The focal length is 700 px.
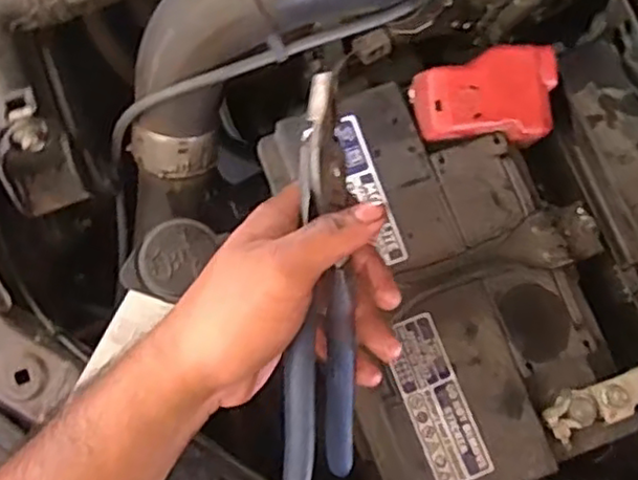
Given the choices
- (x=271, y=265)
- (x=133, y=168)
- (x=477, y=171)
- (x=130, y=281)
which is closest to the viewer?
(x=271, y=265)

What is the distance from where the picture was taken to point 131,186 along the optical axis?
0.550 meters

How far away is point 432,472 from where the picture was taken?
0.429 metres

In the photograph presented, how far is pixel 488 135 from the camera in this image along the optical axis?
18.77 inches

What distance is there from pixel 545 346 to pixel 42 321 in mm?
323

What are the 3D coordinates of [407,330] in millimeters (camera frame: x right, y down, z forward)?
(56, 58, 447)

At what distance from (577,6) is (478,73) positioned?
202 mm

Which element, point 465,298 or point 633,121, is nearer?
point 465,298

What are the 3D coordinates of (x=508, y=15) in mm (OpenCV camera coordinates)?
(149, -177, 559)

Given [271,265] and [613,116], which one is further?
[613,116]

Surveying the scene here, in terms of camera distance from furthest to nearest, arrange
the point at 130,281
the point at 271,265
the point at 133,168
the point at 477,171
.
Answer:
the point at 133,168 > the point at 477,171 > the point at 130,281 > the point at 271,265

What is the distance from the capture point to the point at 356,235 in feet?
1.062

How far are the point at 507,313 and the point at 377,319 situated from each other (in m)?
0.128

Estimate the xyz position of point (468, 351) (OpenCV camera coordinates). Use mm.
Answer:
(95, 71, 444)

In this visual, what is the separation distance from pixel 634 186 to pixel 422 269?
0.162m

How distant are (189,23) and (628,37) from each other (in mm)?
307

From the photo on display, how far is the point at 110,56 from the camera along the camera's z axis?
54.5 centimetres

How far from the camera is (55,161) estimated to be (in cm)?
50.7

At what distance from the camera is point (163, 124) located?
19.37 inches

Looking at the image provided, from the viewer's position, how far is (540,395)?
0.467 metres

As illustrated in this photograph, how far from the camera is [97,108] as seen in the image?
587 mm

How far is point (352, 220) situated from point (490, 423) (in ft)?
0.624
